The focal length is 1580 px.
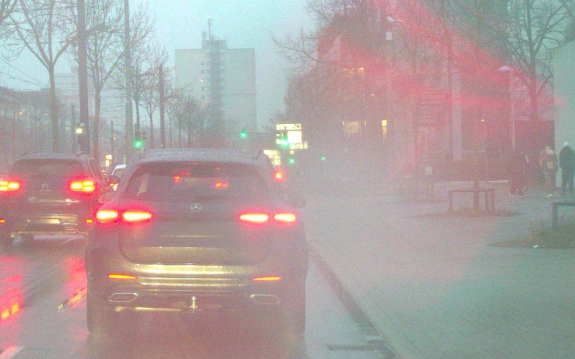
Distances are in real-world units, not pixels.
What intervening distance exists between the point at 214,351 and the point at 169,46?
2.39 meters

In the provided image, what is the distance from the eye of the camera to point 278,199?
487 inches

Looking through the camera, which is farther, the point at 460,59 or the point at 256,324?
the point at 460,59

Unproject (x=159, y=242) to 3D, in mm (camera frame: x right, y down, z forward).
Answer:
(-1006, 495, 12346)

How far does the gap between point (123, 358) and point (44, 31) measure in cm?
3951

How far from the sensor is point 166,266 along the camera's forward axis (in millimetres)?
12383

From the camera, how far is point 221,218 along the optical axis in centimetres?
1239

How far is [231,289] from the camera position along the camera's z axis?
1236 cm

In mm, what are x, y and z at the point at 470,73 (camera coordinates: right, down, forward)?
(4467, -2569, 38668)

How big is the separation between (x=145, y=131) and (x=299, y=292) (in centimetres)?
175

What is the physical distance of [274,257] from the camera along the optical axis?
12390 mm

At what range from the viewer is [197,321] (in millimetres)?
12399

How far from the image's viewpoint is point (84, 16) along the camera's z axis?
52789 mm

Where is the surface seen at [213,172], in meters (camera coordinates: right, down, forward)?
(-0.58, -0.05, 12.38)

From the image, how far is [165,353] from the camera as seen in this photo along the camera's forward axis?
12.3m

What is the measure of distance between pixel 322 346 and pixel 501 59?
26809mm

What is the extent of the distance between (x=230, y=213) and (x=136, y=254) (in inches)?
31.8

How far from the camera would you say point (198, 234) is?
487 inches

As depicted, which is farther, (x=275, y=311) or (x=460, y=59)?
(x=460, y=59)

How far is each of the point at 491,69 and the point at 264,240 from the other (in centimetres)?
2660

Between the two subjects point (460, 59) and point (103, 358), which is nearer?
point (103, 358)
